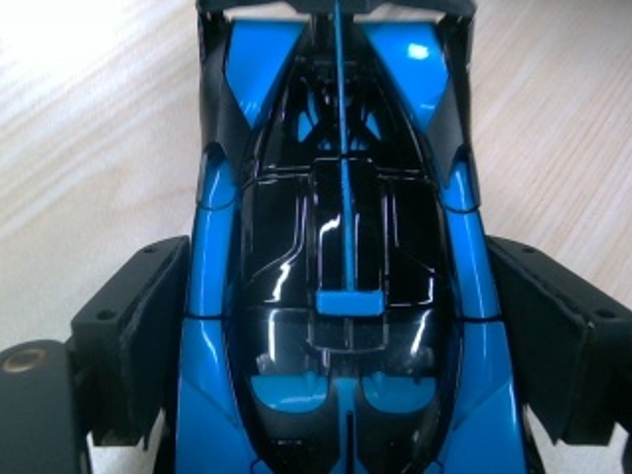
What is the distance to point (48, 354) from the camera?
0.193 feet

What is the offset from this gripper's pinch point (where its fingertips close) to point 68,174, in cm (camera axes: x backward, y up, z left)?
(-0.4, 2.5, 7.4)

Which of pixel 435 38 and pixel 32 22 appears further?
pixel 32 22

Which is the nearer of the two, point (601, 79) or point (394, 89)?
point (394, 89)

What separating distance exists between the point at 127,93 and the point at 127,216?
42mm

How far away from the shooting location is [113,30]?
13.8 cm

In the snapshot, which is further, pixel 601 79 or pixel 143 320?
pixel 601 79

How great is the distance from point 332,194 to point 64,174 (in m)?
0.083

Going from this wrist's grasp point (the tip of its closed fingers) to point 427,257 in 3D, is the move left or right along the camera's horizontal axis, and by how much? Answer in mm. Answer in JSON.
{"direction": "right", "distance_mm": 18}

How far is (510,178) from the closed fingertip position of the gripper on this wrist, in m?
0.064

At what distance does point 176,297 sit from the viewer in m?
0.081

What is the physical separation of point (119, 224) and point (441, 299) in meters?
0.085

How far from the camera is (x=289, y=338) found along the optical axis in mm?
76

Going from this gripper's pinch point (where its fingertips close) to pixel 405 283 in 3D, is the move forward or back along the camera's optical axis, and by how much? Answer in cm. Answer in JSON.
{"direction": "back", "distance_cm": 3.4}

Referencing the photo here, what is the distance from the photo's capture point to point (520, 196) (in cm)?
13.2

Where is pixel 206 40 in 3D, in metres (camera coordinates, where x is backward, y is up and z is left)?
(-0.095, 0.044, 0.025)

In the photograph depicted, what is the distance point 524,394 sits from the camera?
0.258 ft

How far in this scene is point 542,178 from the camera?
5.31 inches

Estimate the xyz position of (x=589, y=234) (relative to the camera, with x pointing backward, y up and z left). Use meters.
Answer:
(-0.129, 0.001, -0.080)

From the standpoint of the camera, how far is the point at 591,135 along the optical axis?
0.471ft

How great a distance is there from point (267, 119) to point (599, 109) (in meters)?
0.122

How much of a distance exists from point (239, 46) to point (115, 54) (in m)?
0.066

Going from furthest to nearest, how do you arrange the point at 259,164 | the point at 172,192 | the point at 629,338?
the point at 172,192
the point at 259,164
the point at 629,338

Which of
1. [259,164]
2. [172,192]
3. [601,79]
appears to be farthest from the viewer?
[601,79]

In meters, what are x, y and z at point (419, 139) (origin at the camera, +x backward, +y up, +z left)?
(-0.089, 0.020, -0.021)

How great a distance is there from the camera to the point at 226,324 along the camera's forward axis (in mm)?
78
